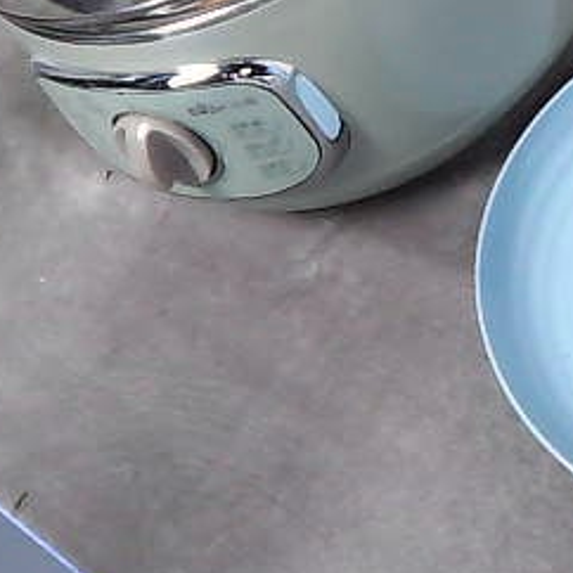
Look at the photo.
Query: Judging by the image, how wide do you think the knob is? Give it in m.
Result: 0.039 m
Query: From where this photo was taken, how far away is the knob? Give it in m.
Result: 0.380 m
